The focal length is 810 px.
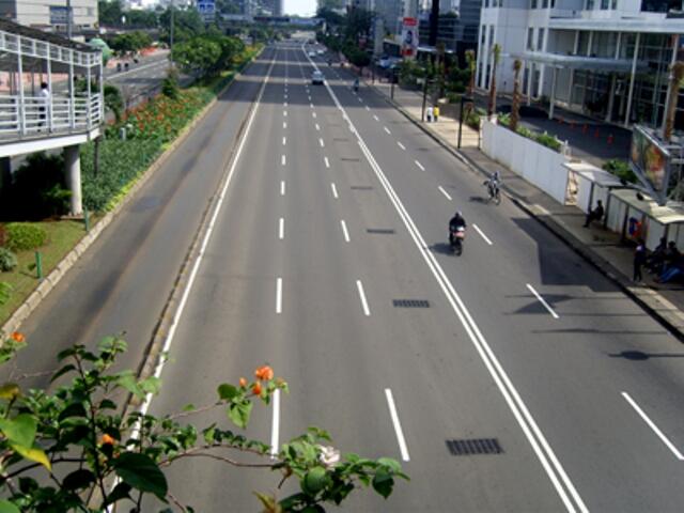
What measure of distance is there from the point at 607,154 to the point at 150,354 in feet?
119

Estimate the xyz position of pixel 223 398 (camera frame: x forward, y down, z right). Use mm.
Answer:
(5262, 916, -764)

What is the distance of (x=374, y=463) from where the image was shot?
4.59 meters

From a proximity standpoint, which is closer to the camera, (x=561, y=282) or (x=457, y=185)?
(x=561, y=282)

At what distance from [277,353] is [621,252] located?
14.2 meters

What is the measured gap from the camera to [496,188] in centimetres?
3416

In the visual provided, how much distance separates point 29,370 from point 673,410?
12658 mm

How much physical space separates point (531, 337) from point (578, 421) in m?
4.32

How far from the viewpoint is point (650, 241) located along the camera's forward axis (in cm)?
2672

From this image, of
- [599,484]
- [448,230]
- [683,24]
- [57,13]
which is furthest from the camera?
[57,13]

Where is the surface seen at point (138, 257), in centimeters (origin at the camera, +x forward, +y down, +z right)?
(2450, 2, -613)

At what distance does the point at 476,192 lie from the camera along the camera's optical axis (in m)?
36.8

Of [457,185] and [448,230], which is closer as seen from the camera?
[448,230]

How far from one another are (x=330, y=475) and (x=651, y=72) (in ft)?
190

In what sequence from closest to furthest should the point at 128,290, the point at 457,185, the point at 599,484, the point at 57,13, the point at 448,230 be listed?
the point at 599,484 → the point at 128,290 → the point at 448,230 → the point at 457,185 → the point at 57,13

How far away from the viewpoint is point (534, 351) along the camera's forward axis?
60.5 feet

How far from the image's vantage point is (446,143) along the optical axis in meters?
50.8

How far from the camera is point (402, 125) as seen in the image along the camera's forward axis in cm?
5928

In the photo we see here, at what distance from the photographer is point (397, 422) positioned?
1473cm

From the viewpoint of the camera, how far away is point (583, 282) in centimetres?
2381

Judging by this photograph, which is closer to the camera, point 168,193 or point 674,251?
point 674,251

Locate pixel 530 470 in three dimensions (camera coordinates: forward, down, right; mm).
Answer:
(13305, 3504, 3084)

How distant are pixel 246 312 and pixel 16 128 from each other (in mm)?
8367
